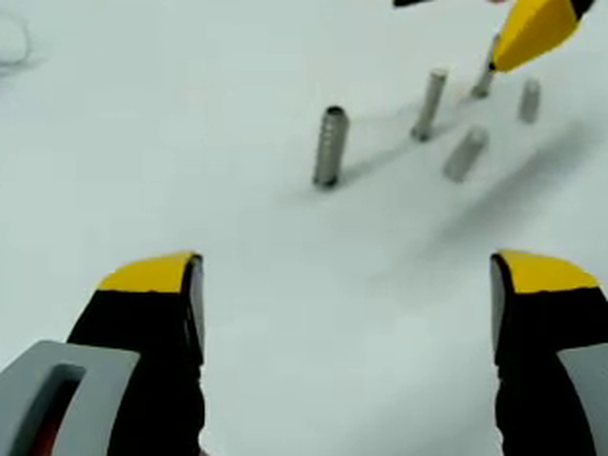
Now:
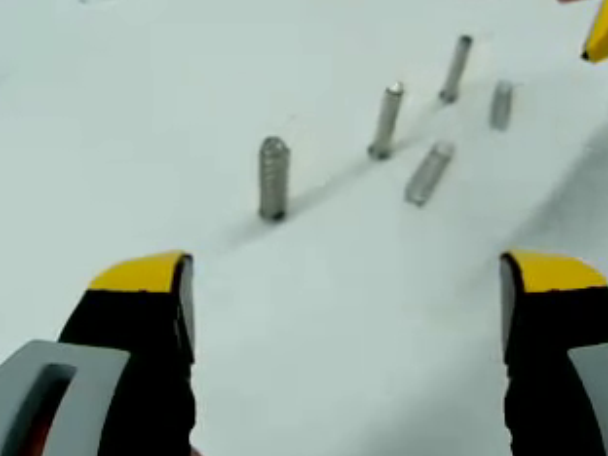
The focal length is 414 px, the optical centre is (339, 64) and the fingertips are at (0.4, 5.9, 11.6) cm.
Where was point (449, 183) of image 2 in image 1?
[482, 168]
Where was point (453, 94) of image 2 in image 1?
[485, 90]
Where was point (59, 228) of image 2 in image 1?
[110, 198]
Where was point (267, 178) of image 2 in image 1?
[326, 145]
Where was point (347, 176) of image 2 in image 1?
[392, 153]
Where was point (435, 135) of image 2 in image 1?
[470, 123]
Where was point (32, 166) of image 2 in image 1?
[86, 135]
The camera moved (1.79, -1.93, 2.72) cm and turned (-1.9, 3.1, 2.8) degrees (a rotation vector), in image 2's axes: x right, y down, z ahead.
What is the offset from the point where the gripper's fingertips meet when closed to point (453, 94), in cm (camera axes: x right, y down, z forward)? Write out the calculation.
Match in image 1: (485, 90)
Lens distortion: small
Corrected for the turn = (485, 90) rotated by (1.9, -3.1, -2.8) degrees = (461, 69)
Disparity in y = 69 - 94 = -25 px
Pixels from centre = 69 - 64 = 5 px
Depth = (focal length · move down - pixels from centre · move ahead) / disparity = (414 · (-1.93) - 5 · 2.72) / (-25) = (-799.02 - 13.6) / (-25) = -812.62 / (-25) = 32.5 cm
Right of the camera ≈ 9.1 cm
Down from the camera ≈ 2.4 cm
From the fingertips = (right, down, depth) - fingertips = (9.1, 2.4, 32.5) - (0.4, 5.9, 11.6) = (8.7, -3.5, 20.9) cm
Is that point where the fingertips would close? no
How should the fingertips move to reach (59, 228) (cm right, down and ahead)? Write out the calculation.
Match in image 1: (110, 198)
Lens distortion: too large to triangulate
Depth ≈ 18.5 cm
Right of the camera ≈ -16.2 cm
Down from the camera ≈ 9.5 cm
From the fingertips = (right, down, depth) - fingertips = (-16.2, 9.5, 18.5) - (0.4, 5.9, 11.6) = (-16.6, 3.6, 6.9) cm
Is that point where the fingertips would close? no
